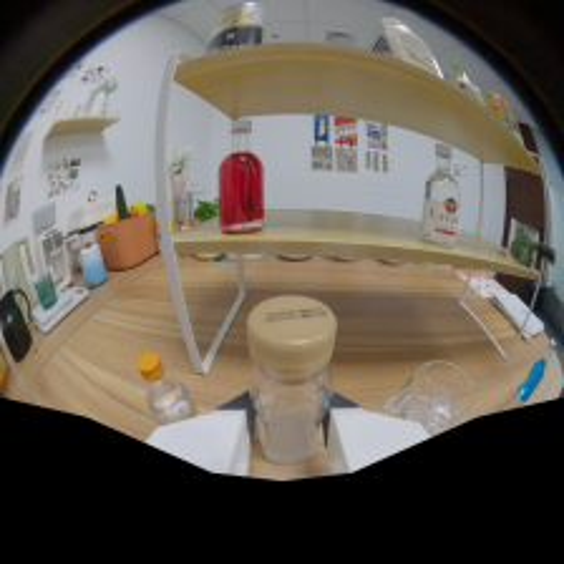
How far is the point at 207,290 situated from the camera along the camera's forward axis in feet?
1.41

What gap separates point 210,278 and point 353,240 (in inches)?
15.50

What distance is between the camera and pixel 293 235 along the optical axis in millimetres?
169

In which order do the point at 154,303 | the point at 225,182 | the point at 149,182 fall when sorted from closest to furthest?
the point at 225,182, the point at 154,303, the point at 149,182

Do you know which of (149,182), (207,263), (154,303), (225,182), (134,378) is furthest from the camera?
(149,182)

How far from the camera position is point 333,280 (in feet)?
1.56

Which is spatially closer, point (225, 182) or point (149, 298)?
point (225, 182)

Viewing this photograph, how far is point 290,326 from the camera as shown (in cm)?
9.0

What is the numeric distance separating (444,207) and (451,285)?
17.16 inches

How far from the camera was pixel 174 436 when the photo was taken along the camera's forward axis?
2.41 inches

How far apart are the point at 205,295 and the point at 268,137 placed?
5.920 ft

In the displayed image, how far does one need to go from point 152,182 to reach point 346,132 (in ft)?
5.27

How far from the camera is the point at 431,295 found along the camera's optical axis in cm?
40.4

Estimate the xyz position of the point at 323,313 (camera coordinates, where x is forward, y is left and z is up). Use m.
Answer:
(0.096, -0.018, -0.013)

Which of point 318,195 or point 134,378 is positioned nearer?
point 134,378

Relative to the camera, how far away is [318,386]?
9.6 cm

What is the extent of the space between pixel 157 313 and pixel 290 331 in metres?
0.35

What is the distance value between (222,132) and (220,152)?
211mm

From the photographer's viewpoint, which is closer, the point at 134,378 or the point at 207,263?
the point at 134,378

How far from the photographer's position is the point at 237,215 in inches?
6.54

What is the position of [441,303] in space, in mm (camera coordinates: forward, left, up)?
(372, -336, -42)

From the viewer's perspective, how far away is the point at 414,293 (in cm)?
41.4

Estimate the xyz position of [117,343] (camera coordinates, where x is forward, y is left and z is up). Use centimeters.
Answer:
(26.4, 26.0, -9.5)
